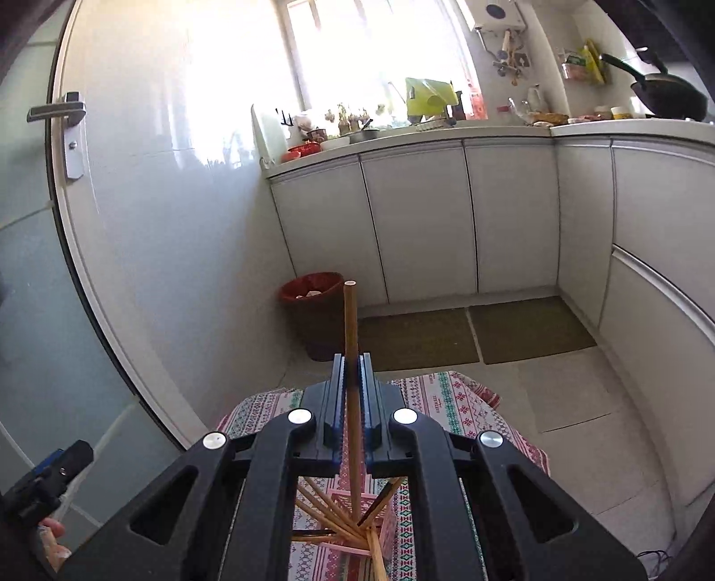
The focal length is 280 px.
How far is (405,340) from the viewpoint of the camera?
3.590 ft

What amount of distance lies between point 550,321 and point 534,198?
1.658ft

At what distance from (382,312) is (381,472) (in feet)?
3.932

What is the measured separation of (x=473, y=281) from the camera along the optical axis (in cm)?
109.8

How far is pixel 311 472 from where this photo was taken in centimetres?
6.8

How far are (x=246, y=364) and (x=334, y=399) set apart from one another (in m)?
0.840

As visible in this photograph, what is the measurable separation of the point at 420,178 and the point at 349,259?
0.447m

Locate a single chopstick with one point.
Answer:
(350,322)

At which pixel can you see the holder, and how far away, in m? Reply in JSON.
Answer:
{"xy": [357, 523], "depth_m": 0.243}

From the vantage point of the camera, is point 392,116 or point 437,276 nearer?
point 437,276

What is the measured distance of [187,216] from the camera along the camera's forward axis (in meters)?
0.635

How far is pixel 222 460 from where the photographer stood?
59 millimetres

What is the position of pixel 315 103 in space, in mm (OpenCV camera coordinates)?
(-237, -1204, 1406)

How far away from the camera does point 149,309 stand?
0.500 metres

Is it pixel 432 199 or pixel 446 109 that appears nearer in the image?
pixel 432 199

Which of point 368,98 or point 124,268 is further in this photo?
point 368,98

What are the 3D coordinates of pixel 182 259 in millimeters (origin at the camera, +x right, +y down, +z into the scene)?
(-444, -93, 614)

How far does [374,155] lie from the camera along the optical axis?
94.0 centimetres

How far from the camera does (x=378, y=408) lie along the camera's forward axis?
0.088m
